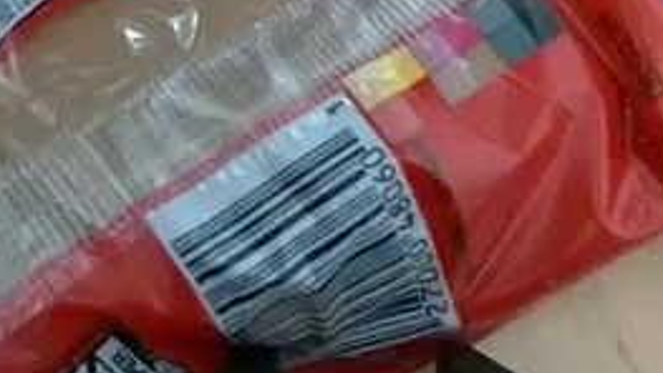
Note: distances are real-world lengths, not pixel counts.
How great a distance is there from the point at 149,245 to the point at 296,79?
0.025 meters

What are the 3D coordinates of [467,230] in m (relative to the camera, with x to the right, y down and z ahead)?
(0.016, 0.005, 0.095)

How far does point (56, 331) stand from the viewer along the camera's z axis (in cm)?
9.0

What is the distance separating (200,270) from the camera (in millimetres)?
91

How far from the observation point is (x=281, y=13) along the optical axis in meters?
0.097

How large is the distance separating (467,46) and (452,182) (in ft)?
0.052

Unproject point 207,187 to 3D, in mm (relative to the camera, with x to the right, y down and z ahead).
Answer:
(-14, 0, 91)

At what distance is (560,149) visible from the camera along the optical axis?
9.7cm

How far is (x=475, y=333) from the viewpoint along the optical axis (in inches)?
4.08

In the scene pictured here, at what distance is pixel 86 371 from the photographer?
0.091 metres

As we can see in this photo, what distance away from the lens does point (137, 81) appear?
9.6cm

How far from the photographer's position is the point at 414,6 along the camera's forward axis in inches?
3.79

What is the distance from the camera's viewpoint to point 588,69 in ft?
0.329

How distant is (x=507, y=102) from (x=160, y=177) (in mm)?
41

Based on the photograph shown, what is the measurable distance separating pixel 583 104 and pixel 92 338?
0.208 ft

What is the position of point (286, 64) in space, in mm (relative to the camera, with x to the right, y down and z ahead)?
(-5, -14, 94)

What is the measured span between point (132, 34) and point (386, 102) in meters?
0.032

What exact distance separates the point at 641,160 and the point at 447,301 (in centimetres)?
3.0
